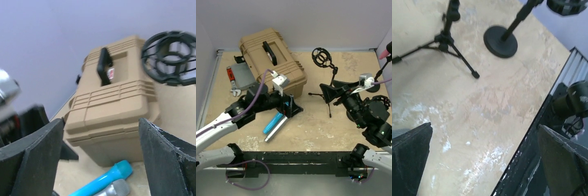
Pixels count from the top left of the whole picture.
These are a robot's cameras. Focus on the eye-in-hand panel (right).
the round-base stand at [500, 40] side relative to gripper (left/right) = Right
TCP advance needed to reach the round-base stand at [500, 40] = 15 inches
